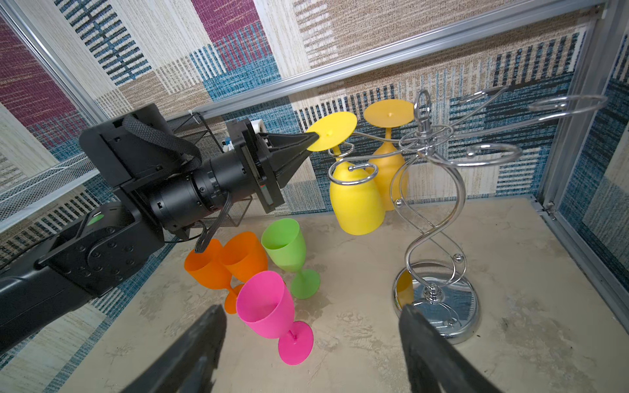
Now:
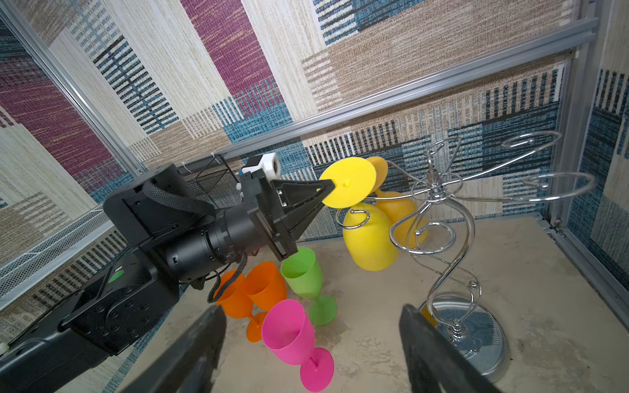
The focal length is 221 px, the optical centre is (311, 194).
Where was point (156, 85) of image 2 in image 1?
[123, 24]
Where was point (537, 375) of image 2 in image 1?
[518, 353]
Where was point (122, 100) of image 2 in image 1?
[83, 41]
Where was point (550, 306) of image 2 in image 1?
[537, 286]
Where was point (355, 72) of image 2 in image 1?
[354, 22]
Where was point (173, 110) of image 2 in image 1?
[144, 57]
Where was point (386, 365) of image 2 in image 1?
[367, 340]
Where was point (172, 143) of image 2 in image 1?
[145, 97]
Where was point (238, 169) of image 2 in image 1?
[220, 132]
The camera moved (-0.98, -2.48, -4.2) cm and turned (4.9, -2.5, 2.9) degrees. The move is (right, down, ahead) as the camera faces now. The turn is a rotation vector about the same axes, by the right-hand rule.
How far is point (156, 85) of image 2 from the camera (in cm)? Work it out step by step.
Match in image 1: (123, 24)
Lens distortion: small, but non-square pixels can throw off triangulation
Estimated depth ~ 61.5 cm
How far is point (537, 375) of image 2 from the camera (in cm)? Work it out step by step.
Match in image 1: (518, 353)
Lens distortion: small, but non-square pixels can throw off triangulation
Estimated depth ~ 34.6 cm
